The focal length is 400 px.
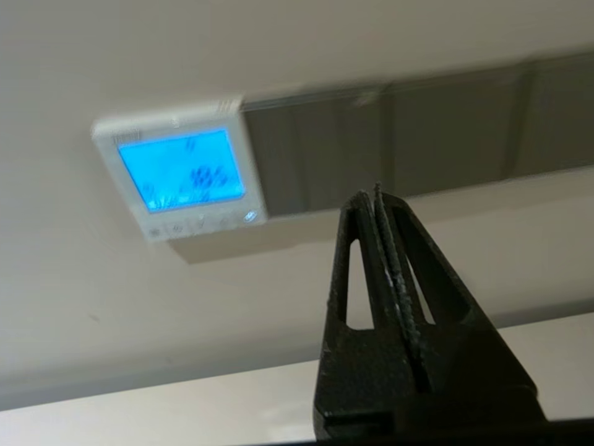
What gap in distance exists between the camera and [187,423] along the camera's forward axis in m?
0.372

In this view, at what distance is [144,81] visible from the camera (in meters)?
0.244

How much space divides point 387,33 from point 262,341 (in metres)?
0.304

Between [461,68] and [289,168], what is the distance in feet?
0.416

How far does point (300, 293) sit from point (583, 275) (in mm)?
274

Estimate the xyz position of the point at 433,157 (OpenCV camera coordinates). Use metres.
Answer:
(0.096, -0.046, 0.273)

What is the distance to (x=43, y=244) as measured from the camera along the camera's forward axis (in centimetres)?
31.8

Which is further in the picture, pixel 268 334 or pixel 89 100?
pixel 268 334

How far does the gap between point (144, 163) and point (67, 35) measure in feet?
0.267

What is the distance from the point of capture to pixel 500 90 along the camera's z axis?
24.5 centimetres

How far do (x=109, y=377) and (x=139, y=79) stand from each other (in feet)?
1.080

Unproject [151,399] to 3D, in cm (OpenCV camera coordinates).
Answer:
(-14.2, 17.4, 39.7)

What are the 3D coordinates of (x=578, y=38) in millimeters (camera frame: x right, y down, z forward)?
(173, -113, 232)

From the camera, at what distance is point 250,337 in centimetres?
40.3

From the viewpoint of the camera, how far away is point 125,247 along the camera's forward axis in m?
0.324

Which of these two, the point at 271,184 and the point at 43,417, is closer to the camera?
the point at 271,184

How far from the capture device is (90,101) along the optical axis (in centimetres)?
25.1

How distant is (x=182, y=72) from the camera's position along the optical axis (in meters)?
0.242

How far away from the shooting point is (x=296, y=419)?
35.7 cm

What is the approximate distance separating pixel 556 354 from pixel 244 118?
35.4cm

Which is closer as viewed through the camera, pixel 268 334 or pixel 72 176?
pixel 72 176
